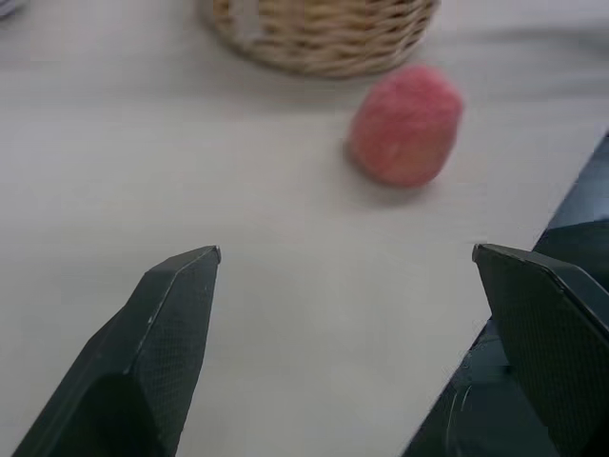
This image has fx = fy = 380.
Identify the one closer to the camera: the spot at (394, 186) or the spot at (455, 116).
The spot at (455, 116).
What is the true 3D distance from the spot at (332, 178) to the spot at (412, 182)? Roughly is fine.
4 cm.
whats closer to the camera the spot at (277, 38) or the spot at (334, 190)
The spot at (334, 190).
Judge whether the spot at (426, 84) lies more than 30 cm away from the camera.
Nope.
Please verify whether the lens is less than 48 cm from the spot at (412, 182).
Yep.
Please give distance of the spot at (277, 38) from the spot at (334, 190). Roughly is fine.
12 cm.
